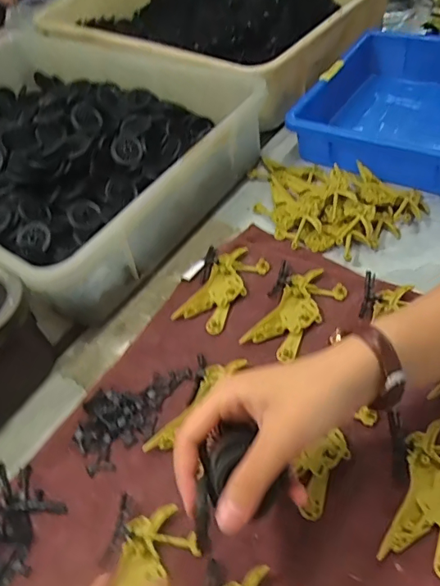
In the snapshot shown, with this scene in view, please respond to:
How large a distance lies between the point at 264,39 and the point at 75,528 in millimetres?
717

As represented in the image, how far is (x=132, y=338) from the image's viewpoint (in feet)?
1.556

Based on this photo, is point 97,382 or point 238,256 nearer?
point 97,382

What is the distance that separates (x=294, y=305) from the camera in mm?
447

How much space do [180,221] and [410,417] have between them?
305 millimetres

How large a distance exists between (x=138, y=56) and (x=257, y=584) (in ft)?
2.003

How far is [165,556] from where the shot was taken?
13.01 inches

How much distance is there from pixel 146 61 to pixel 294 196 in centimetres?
28.4

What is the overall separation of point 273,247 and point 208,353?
13.8cm

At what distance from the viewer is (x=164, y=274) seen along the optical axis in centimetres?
51.7

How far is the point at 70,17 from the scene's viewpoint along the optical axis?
2.808 feet

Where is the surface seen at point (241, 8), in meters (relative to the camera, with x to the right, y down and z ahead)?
(0.033, -0.435, 0.722)

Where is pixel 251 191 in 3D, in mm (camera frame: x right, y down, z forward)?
(39, -124, 578)

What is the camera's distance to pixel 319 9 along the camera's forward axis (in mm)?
771

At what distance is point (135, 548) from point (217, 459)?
4.33 inches

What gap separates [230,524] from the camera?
0.816ft

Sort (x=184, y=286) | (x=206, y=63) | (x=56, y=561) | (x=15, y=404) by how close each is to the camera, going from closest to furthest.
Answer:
(x=56, y=561) → (x=15, y=404) → (x=184, y=286) → (x=206, y=63)

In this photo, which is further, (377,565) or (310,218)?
(310,218)

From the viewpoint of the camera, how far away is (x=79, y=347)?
473 mm

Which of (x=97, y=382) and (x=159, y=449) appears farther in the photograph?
(x=97, y=382)

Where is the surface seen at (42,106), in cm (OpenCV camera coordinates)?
(-21.3, -22.3, 57.3)

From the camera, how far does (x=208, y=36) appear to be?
74.7 centimetres

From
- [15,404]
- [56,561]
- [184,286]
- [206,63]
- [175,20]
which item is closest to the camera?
[56,561]
